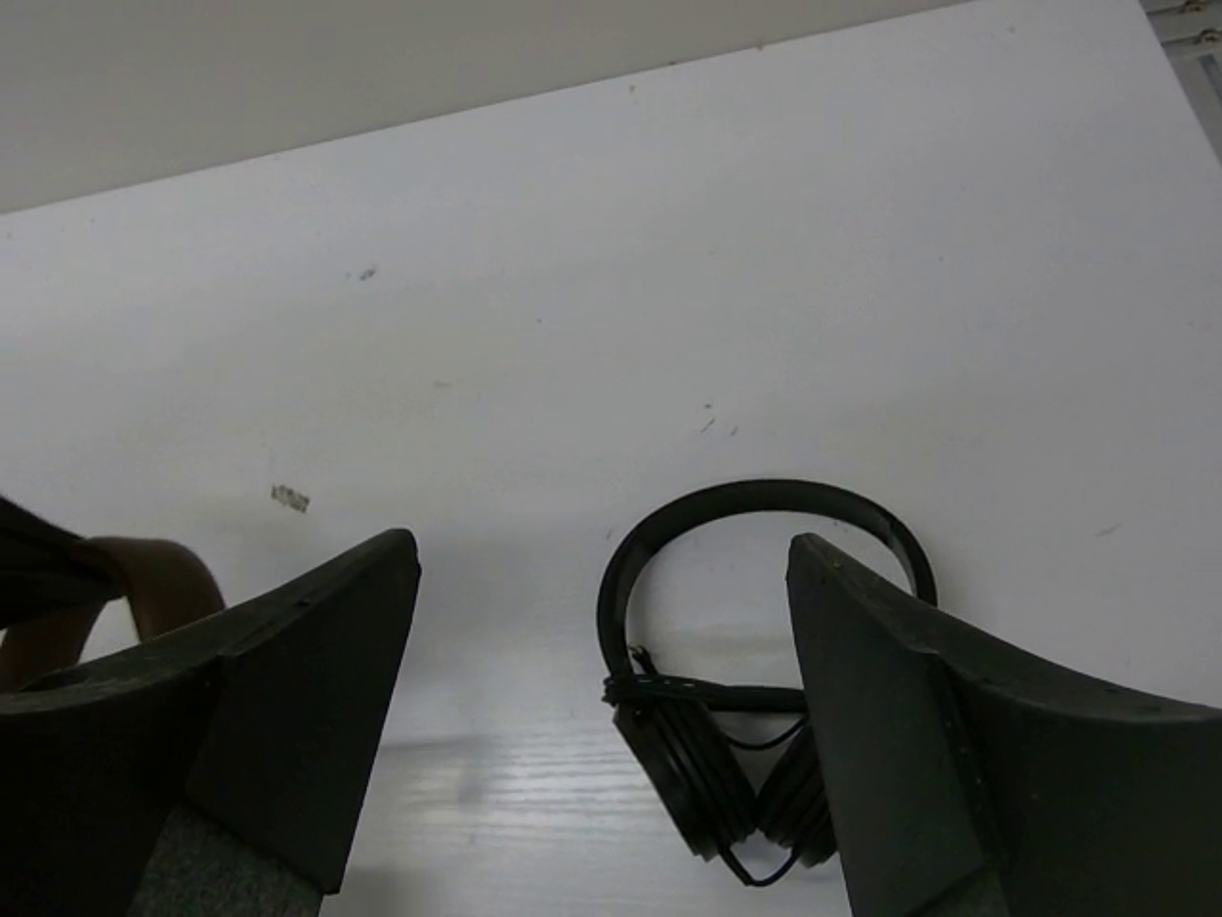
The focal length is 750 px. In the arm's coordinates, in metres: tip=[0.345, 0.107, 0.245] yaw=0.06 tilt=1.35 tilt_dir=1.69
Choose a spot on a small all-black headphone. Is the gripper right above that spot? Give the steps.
Small all-black headphone: at (663, 721)
Going straight down, the gripper lands at: (724, 690)
Error right in the picture ≈ -0.025 m
Error up in the picture ≈ -0.011 m
Picture right, in the arm's axes = (cos(yaw), sin(yaw)) = (cos(0.06), sin(0.06)) = (0.998, 0.060)
Picture up, in the arm's axes = (-sin(yaw), cos(yaw)) = (-0.060, 0.998)
Move = error right × picture right + error up × picture up = -0.025 × (0.998, 0.060) + (-0.011) × (-0.060, 0.998) = (-0.024, -0.012) m
Goal = tip + move = (0.345, 0.107) + (-0.024, -0.012) = (0.321, 0.095) m
Distance to move = √((-0.024)² + (-0.012)²) = 0.027 m
Lined up (within 0.02 m)? 0.027 ≥ 0.02, so no
